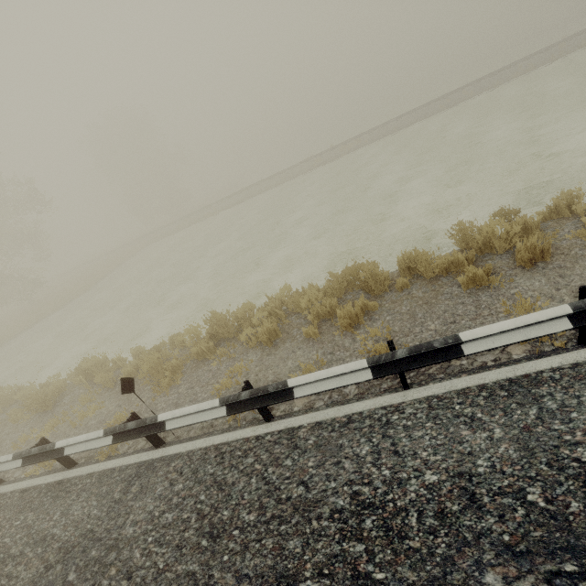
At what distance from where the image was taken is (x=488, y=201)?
873cm

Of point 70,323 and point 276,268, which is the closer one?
point 276,268

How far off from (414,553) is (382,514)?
0.36 m

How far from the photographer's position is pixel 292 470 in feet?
11.1

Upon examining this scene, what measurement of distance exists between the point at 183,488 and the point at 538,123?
18915mm

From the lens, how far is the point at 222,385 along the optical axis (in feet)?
18.6

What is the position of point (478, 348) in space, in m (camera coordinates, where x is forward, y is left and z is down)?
(3.11, -1.97, 0.59)

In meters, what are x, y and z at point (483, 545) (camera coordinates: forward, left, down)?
(2.22, -1.45, 1.91)

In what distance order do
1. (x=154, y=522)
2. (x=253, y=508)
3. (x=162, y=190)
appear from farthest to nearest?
(x=162, y=190)
(x=154, y=522)
(x=253, y=508)

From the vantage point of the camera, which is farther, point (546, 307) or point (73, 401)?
point (73, 401)

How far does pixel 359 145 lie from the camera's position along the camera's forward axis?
29.0m

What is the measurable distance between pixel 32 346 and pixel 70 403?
13.0 m

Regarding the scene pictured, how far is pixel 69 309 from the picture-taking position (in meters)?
21.4

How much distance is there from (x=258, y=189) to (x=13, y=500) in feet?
102

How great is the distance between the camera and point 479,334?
3016 millimetres

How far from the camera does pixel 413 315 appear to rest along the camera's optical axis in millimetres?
5062

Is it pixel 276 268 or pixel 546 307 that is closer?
pixel 546 307

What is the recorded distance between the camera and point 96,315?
1717 centimetres

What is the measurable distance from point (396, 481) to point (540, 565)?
3.55 ft

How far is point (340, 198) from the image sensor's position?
17016 mm

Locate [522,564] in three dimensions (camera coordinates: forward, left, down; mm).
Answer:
(2059, -1611, 1907)

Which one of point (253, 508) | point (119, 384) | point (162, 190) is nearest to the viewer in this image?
point (253, 508)
